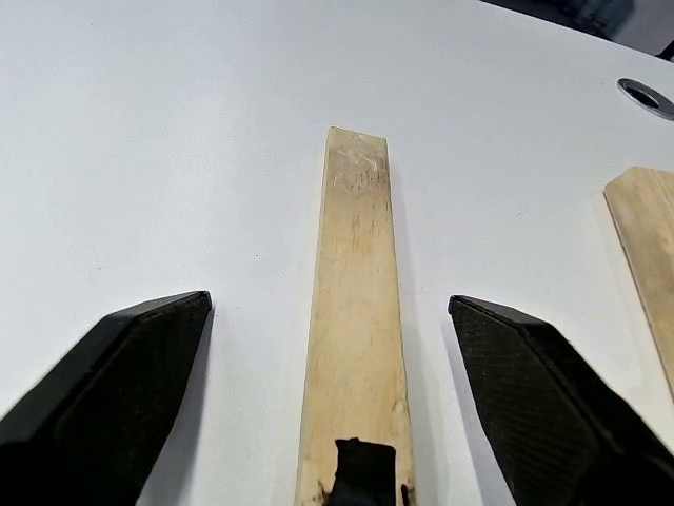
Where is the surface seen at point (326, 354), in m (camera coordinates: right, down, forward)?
(-0.002, 0.019, 0.077)

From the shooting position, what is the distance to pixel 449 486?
0.277 feet

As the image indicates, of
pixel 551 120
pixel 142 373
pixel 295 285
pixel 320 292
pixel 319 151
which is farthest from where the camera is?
pixel 551 120

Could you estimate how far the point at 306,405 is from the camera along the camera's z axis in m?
0.072

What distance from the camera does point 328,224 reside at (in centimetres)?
10.7

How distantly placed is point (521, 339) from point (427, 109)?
16.1 centimetres

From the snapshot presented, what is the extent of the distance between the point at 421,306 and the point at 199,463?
80mm

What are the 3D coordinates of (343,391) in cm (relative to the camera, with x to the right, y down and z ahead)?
(0.2, 2.7, 7.4)

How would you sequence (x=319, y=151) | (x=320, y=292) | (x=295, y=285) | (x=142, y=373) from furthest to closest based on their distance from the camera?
(x=319, y=151), (x=295, y=285), (x=320, y=292), (x=142, y=373)

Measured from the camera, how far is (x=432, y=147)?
164 millimetres

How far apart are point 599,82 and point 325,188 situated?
29.3 centimetres

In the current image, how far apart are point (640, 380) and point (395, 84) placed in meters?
0.185

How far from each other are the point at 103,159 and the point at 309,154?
7.9cm

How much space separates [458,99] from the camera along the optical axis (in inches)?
7.73

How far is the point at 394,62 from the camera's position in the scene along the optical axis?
0.674ft

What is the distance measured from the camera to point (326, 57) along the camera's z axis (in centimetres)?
19.2

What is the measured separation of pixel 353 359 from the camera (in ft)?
0.255

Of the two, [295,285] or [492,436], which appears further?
[295,285]

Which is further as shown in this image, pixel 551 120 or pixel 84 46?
pixel 551 120

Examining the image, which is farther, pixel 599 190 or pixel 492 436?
pixel 599 190

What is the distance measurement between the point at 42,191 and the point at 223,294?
73 mm

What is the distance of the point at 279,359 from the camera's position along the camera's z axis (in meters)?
0.094

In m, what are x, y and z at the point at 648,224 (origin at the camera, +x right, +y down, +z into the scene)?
(0.134, -0.023, 0.137)
